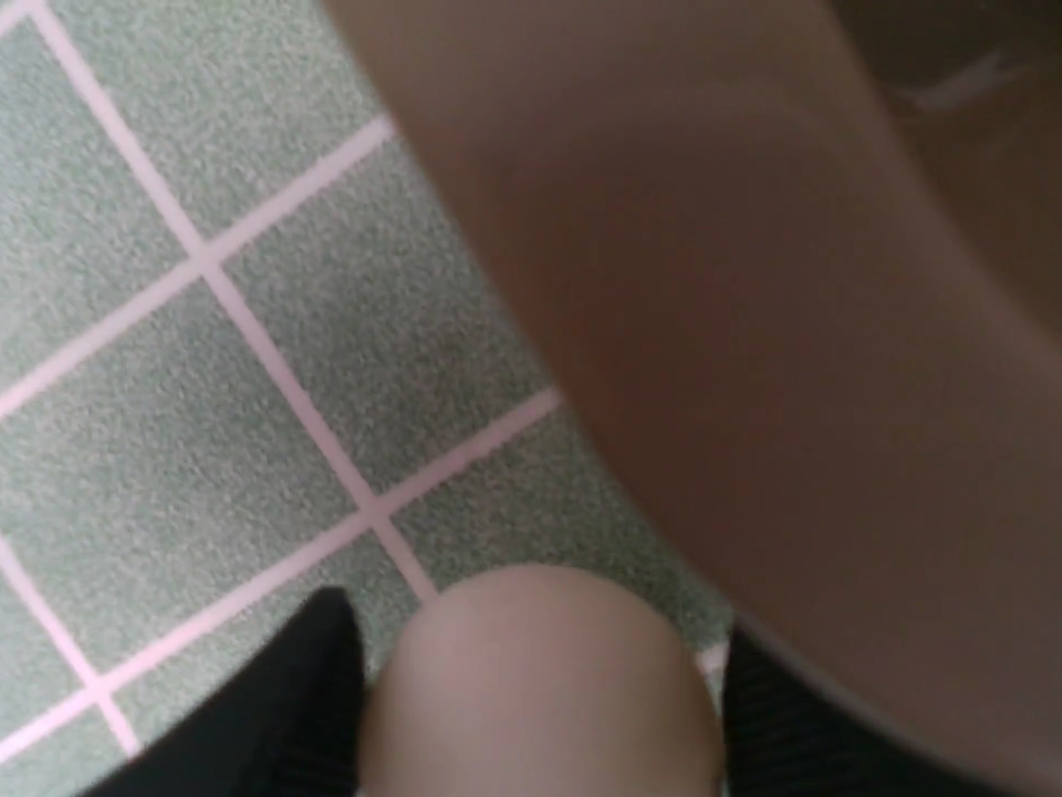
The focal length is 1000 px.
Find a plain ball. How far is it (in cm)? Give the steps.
Position in the image: (540, 699)
Edge pixels: (377, 681), (703, 681)
Size in pixels = 703 - 377 = 326 px
Physical size ≈ 3.5 cm
Depth = focal length * physical size / size in pixels = 1000 * 3.5 / 326 = 10.7 cm
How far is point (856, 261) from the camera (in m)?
0.110
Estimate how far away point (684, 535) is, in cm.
11.7
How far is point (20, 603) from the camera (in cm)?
13.3
